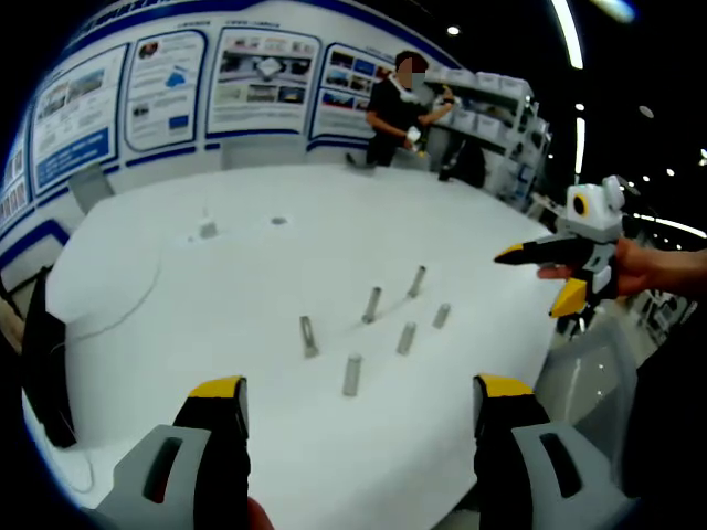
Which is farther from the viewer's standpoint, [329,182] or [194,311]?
[329,182]

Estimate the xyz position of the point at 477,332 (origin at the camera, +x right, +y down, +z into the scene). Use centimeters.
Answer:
(19.9, 10.3, 34.2)

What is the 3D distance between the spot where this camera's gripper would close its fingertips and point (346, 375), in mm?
149

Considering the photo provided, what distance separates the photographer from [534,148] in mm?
2201

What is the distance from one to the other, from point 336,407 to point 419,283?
0.769 ft

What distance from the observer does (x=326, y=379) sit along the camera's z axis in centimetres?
24.3

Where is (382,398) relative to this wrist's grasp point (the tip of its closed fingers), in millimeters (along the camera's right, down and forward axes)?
(25, 85, 119)

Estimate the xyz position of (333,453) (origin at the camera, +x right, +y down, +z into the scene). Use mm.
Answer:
(-23, 176, 174)

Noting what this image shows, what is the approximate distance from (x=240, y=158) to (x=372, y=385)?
103.3 centimetres

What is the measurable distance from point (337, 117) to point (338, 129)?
141 mm

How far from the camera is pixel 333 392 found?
9.10 inches

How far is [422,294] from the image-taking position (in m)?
0.402

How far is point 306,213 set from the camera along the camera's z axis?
57.9cm

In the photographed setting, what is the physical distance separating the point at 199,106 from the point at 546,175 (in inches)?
236.90

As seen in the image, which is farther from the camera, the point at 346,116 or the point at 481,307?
the point at 346,116

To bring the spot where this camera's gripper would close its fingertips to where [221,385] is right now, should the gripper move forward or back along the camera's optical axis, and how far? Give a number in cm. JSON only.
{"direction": "back", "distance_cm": 3.5}

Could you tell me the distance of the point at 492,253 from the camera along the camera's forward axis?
2.039 feet

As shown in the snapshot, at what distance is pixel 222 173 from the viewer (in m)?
0.795

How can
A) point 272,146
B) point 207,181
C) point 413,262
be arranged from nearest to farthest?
1. point 413,262
2. point 207,181
3. point 272,146

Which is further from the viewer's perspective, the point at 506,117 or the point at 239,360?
the point at 506,117

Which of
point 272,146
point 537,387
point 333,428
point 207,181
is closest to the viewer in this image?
point 333,428

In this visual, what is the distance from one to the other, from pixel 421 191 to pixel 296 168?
1.913 ft

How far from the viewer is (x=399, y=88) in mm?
1182

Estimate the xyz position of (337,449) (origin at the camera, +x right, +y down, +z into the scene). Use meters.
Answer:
(-0.019, 0.174, 0.178)

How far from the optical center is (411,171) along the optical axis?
4.759ft

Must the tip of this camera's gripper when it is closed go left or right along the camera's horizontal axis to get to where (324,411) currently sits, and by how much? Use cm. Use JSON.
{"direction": "left", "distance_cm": 3.8}

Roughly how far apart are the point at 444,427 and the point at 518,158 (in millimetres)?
3382
